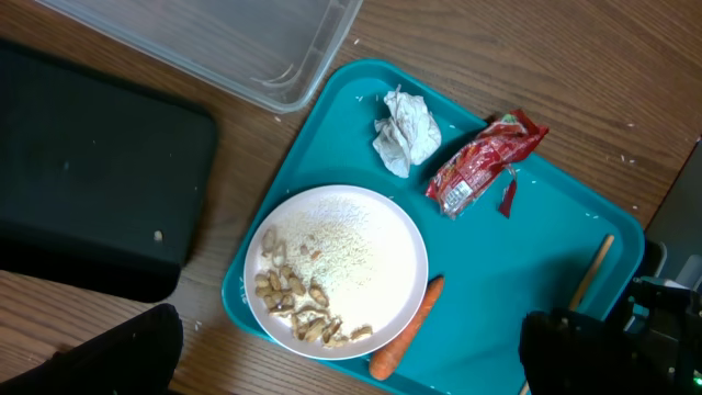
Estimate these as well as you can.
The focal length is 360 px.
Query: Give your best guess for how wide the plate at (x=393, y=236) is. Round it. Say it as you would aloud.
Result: nineteen centimetres
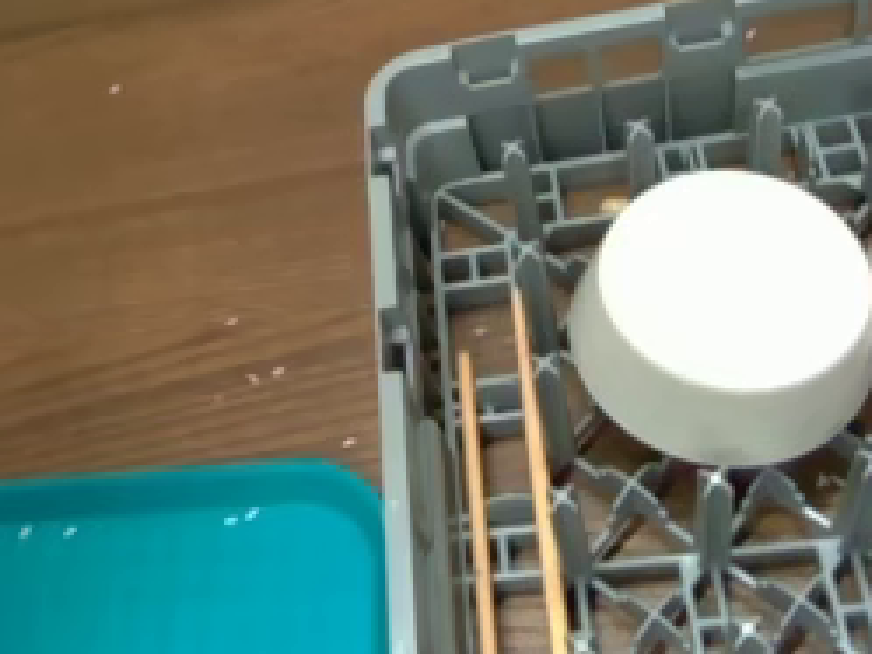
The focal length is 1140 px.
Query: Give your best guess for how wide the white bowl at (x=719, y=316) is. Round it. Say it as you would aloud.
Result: eleven centimetres
